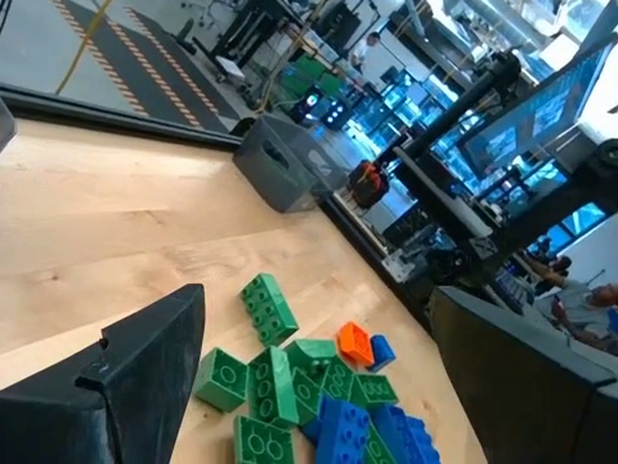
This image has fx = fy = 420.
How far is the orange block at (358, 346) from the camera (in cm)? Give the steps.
Physical span ≈ 5.1 cm
Edges: (340, 328), (372, 360)
Apparent span = √((372 - 340)² + (360 - 328)²) = 45 px
Distance = focal length · physical span / apparent span = 420 · 5.1 / 45 = 47.6 cm
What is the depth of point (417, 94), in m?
4.291
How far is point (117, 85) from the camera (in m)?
2.745
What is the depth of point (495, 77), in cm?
122.4
